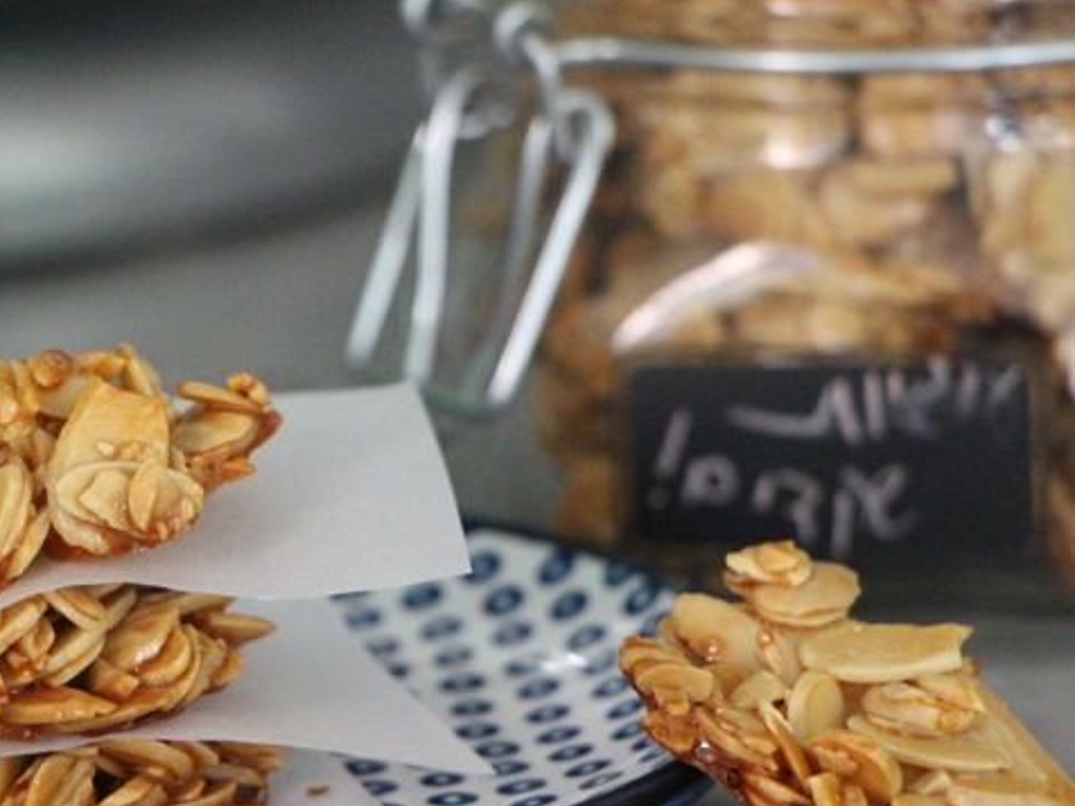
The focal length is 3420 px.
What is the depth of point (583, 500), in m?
0.55
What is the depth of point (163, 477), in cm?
42.8
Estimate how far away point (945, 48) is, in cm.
51.7
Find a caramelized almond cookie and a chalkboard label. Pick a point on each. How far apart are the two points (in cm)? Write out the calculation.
Caramelized almond cookie: pixel (19, 477), depth ≈ 42.9 cm
Chalkboard label: pixel (836, 457), depth ≈ 53.5 cm
Difference across the image ≈ 11.7 cm
Depth difference = 53.5 - 42.9 = 10.6 cm
Straight-line distance = sqrt(difference across the image^2 + depth difference^2) = sqrt(11.7^2 + 10.6^2) = 15.8 cm
